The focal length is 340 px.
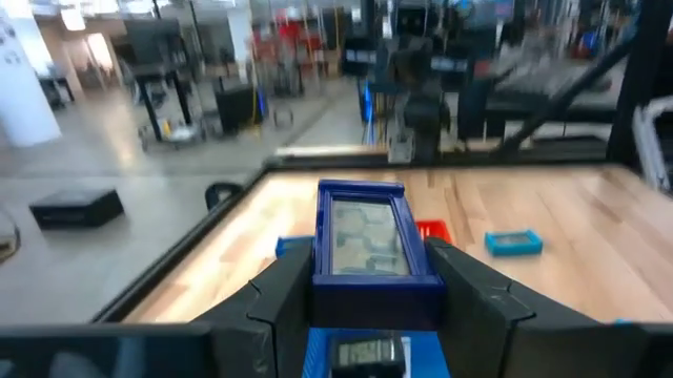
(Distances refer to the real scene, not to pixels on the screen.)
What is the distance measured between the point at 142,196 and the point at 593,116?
3118 millimetres

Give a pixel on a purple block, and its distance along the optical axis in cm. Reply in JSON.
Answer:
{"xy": [366, 252], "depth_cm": 9.9}

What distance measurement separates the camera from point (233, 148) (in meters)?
3.87

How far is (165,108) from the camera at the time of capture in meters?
4.63

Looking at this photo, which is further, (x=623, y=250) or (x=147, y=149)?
(x=147, y=149)

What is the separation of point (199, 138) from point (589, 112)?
4092mm

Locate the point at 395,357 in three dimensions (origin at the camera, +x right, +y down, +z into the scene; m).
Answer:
(0.047, 0.139, 0.284)

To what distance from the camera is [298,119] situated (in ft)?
15.46

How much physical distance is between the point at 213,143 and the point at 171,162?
63.2 centimetres

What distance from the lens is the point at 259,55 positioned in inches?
191.12

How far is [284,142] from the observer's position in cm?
385.8

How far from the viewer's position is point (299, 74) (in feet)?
16.72

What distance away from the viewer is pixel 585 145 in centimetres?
70.9

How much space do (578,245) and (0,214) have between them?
3.89 metres

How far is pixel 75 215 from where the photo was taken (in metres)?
2.45

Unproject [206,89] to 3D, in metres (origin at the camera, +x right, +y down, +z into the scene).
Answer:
(-1.863, -1.437, 4.756)

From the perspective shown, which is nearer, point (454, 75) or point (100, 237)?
point (454, 75)

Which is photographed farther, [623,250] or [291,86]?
[291,86]
